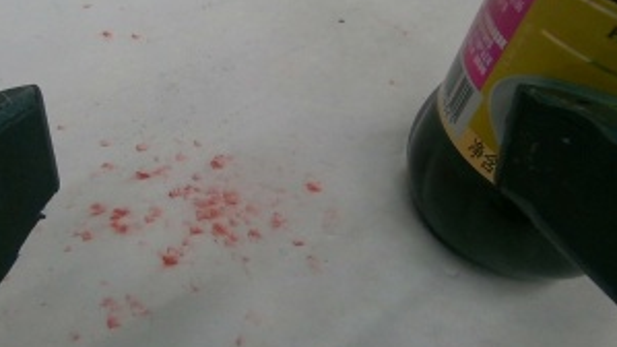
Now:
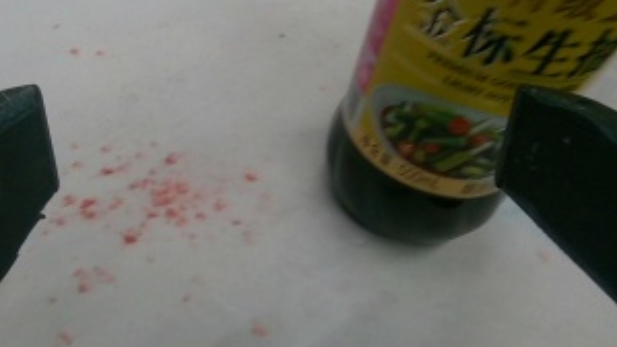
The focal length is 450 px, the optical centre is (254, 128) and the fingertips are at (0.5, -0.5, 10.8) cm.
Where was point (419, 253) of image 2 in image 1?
[528, 290]
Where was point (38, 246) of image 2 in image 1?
[60, 265]
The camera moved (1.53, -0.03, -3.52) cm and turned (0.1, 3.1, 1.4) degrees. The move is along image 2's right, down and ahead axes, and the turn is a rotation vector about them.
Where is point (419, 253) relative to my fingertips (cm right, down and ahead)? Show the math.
Match in image 1: (528, 290)
Lens distortion: small
Without the rotation = (528, 290) rotated by (-0.1, -3.1, -1.4) degrees = (500, 280)
Parallax in x = 500 - 419 = 81 px
Pixels from centre = 500 - 254 = 246 px
Depth = (focal length * move right - pixels from centre * move ahead) / parallax = (450 * 1.53 - 246 * (-3.52)) / 81 = (688.5 - (-865.92)) / 81 = 1554.42 / 81 = 19.2 cm
Right of the camera = (x - centre x) * depth / focal length = (419 - 254) * 19.2 / 450 = 7.0 cm
Down from the camera = (y - centre y) * depth / focal length = (253 - 128) * 19.2 / 450 = 5.3 cm
From the fingertips = (right, down, depth) - fingertips = (7.0, 5.3, 19.2) - (0.5, -0.5, 10.8) = (6.5, 5.8, 8.4) cm
Would closing now pinch that exact spot? no
